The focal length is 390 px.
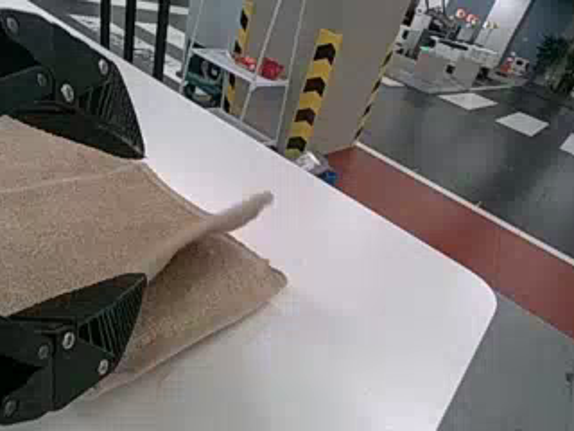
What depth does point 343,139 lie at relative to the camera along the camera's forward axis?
9.560 ft

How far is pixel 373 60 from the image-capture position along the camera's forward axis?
2.612 metres

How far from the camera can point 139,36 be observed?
3901mm

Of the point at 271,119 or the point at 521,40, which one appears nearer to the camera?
the point at 271,119

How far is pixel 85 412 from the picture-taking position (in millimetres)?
204

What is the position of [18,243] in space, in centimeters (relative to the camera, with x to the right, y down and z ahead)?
(-18.0, 1.9, 25.8)

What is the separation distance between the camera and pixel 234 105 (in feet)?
8.826

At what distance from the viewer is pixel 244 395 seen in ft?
0.772

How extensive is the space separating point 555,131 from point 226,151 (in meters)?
7.485

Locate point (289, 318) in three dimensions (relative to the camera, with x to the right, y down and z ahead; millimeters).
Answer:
(2, 79, 298)

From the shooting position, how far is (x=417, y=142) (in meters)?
3.775

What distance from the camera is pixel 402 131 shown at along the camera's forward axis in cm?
397.3

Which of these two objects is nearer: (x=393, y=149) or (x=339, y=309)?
(x=339, y=309)

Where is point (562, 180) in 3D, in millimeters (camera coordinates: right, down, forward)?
(2902, -369, 4095)

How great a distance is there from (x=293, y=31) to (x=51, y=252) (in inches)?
89.44

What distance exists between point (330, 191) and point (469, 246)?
2039 millimetres

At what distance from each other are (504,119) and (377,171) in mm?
4421

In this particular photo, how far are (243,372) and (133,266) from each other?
104mm

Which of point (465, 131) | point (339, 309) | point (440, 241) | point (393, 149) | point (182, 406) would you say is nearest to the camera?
point (182, 406)

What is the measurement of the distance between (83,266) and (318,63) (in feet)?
7.189

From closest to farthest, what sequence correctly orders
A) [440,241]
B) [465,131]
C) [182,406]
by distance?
[182,406] → [440,241] → [465,131]

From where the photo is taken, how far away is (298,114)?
2.392 m

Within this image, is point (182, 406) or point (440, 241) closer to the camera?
point (182, 406)
